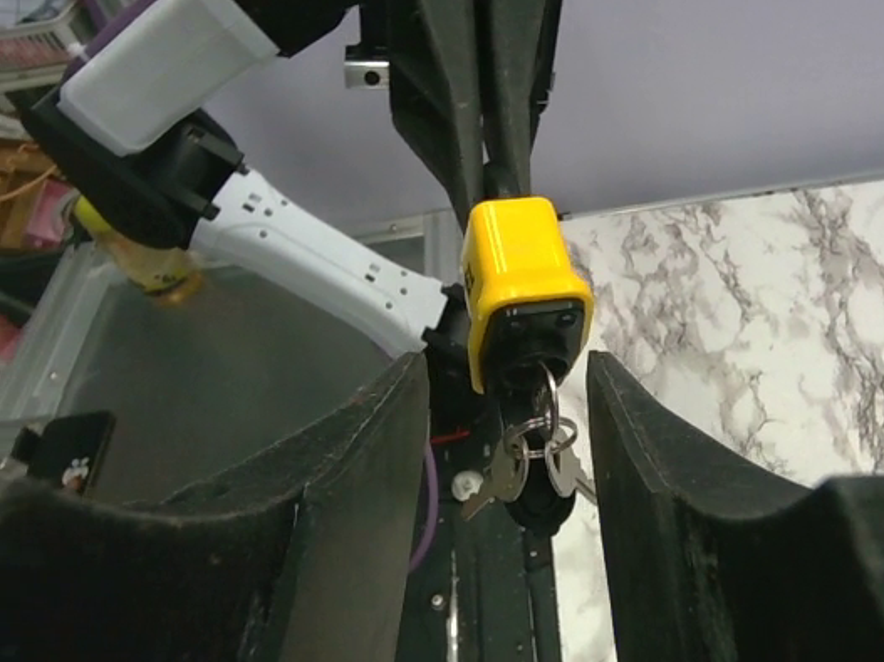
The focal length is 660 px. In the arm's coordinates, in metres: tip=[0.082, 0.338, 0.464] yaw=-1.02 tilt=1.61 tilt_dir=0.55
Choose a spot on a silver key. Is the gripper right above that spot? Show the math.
Silver key: pixel (509, 468)
Going straight down, the gripper lands at: (521, 426)
Error right in the picture ~ -0.004 m
Error up in the picture ~ -0.007 m
Picture right, in the arm's axes = (cos(yaw), sin(yaw)) = (cos(-1.02), sin(-1.02)) = (0.523, -0.852)
Picture up, in the arm's axes = (-sin(yaw), cos(yaw)) = (0.852, 0.523)
Move = error right * picture right + error up * picture up = -0.004 * (0.523, -0.852) + (-0.007) * (0.852, 0.523) = (-0.008, 0.000) m
Goal = tip + move = (0.082, 0.338) + (-0.008, 0.000) = (0.074, 0.338) m
Distance to move = sqrt((-0.008)**2 + 0.000**2) = 0.008 m
Lined up (within 0.02 m)? 0.008 < 0.02, so yes
